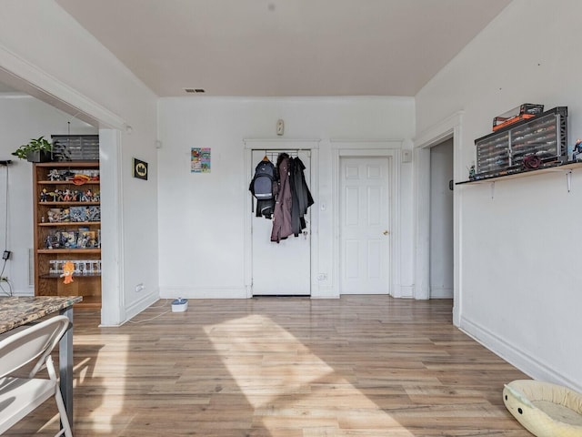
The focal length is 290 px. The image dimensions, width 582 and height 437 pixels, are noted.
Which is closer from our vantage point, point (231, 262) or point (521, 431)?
point (521, 431)

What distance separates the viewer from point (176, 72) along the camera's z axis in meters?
3.17

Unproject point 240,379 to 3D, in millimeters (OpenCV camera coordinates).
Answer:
(-353, 1121, 2037)

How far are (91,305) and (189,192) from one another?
5.86 feet

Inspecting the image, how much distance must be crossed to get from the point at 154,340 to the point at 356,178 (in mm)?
3058

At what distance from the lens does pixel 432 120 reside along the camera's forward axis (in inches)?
135

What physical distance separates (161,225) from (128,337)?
1573 millimetres

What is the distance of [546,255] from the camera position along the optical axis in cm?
190

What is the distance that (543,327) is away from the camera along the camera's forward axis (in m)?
1.93

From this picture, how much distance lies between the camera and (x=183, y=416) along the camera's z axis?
1.67m

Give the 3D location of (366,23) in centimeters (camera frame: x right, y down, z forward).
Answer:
(61, -157, 235)

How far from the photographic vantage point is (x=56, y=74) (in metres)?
2.21

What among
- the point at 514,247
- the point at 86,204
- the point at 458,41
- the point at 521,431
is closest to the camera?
the point at 521,431

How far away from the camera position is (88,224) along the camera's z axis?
11.6ft

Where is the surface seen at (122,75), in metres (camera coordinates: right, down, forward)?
(-1.78, -1.51, 3.07)

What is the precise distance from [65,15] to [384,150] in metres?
3.50

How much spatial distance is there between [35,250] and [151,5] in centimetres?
303

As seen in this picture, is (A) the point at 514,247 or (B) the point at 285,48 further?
(B) the point at 285,48

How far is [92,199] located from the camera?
354 centimetres

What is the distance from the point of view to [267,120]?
390cm

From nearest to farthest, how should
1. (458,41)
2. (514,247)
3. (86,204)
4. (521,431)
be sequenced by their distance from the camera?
(521,431) < (514,247) < (458,41) < (86,204)

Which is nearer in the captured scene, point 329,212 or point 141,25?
point 141,25

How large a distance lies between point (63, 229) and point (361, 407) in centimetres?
392
